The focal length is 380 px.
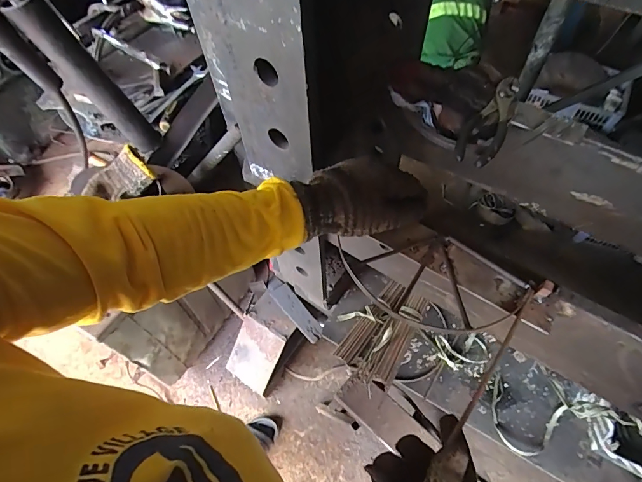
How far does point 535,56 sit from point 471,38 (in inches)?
21.67

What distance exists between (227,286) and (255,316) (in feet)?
0.771

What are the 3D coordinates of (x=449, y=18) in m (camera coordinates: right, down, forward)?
(0.489, -0.848, 1.445)

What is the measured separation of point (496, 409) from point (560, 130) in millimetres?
641

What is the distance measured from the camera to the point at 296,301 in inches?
46.12

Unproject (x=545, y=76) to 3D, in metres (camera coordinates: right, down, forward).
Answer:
(0.989, -0.723, 1.666)

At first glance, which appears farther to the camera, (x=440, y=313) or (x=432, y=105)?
(x=440, y=313)

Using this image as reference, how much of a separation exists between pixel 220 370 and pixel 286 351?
0.943 feet

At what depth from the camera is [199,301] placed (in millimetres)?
1192

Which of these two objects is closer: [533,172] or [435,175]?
[533,172]

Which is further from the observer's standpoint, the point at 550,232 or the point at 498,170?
the point at 550,232

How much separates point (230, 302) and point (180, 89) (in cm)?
60.2

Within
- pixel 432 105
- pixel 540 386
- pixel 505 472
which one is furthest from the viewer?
pixel 505 472

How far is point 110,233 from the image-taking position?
30.3cm

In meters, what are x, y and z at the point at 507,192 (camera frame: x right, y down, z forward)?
(0.338, -0.088, 0.685)

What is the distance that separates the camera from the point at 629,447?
787 mm

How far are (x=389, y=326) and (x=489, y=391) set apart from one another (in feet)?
0.890

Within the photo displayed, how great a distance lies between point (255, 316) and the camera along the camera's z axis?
1.173m

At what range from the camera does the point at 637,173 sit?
527mm

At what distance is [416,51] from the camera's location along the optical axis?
62.3cm

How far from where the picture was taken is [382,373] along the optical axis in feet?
2.958

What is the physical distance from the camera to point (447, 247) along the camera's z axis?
17.37 inches

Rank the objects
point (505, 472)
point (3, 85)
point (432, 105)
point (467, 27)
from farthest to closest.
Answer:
point (3, 85) > point (467, 27) > point (505, 472) > point (432, 105)
